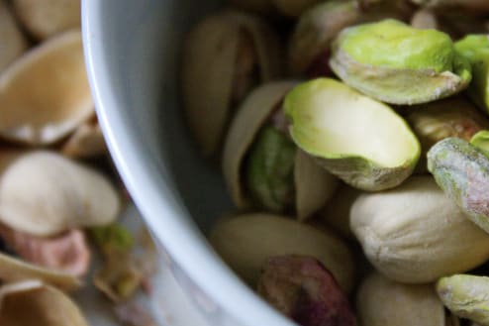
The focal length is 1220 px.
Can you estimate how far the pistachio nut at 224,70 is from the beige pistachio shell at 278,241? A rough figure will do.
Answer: 1 inch
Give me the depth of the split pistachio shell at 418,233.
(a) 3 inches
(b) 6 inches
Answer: (b)
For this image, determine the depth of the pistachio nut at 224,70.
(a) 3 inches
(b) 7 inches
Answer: (b)
